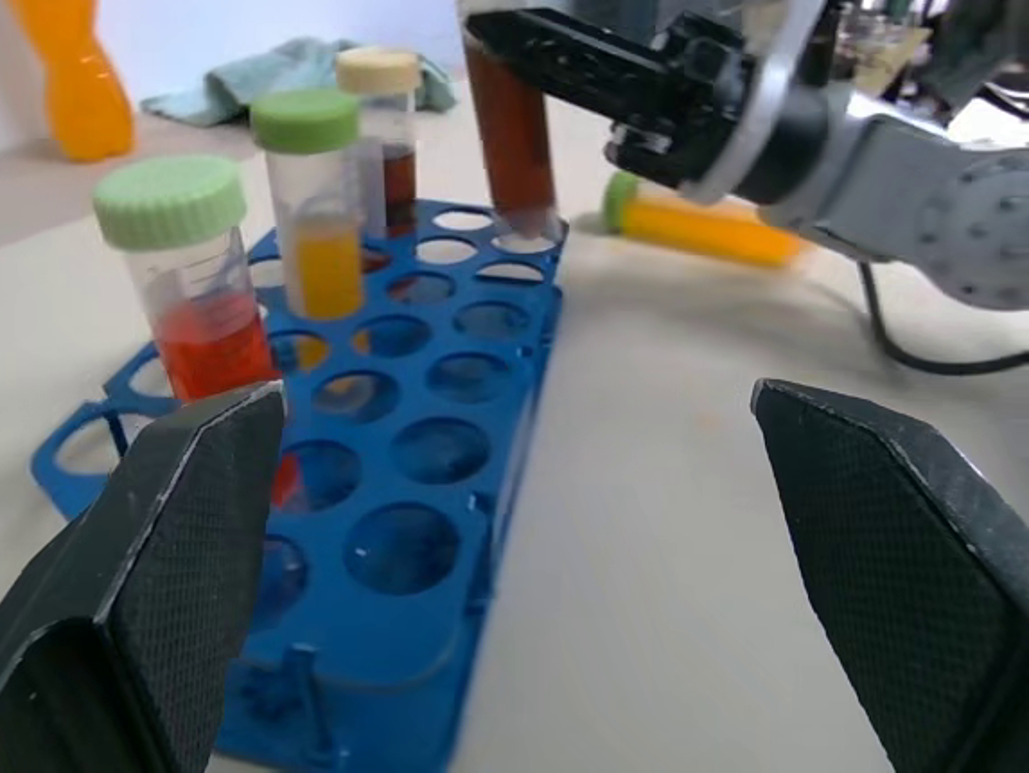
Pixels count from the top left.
Question: Estimate the green cap at (x=169, y=202)'s real width, not how big it looks in the image. In millimetres, please. Tell me briefly.
Answer: Around 34 mm, I'd say.

Question: Depth estimate for the green cap at (x=169, y=202), please. In millimetres, please. Tell me briefly.
Answer: Estimated at 163 mm.

